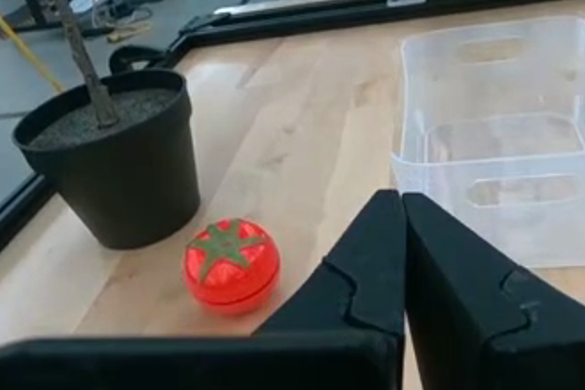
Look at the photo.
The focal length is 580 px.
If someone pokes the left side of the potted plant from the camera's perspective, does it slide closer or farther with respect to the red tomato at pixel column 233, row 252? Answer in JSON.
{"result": "closer"}
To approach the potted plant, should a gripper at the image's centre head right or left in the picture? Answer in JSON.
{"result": "left"}
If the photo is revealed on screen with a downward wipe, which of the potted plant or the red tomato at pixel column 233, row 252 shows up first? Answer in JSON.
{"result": "the potted plant"}
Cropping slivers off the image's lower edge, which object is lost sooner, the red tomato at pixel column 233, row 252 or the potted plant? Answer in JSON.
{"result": "the red tomato"}
